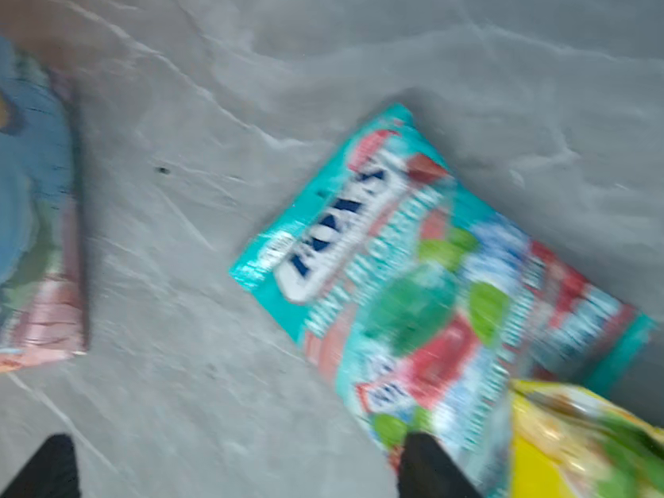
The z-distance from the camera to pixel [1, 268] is 28.2 centimetres.
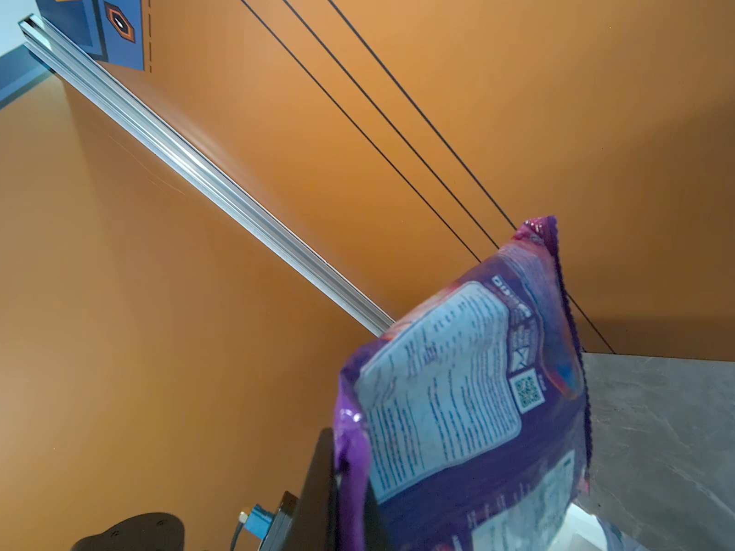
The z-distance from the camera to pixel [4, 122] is 42.1 centimetres.
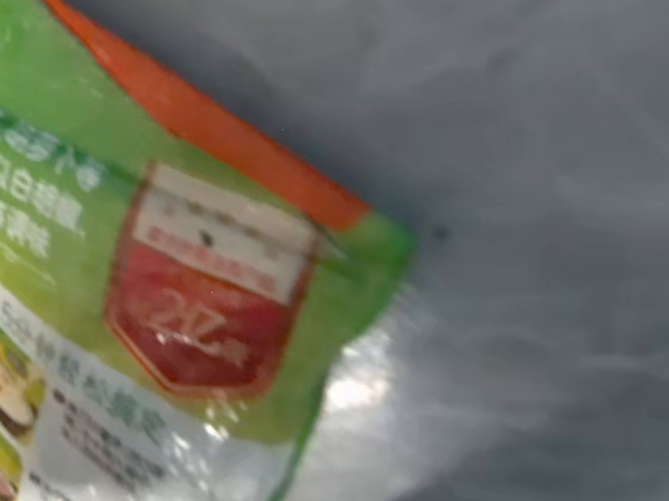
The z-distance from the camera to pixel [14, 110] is 8.4 centimetres.
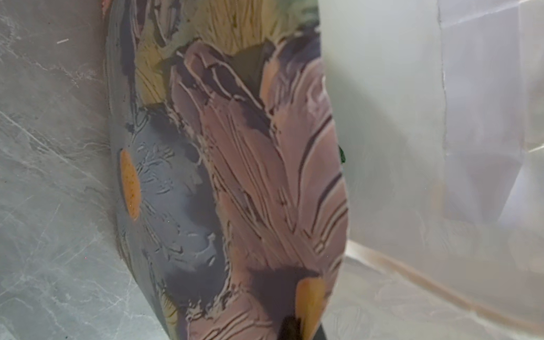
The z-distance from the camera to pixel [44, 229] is 28.3 centimetres.
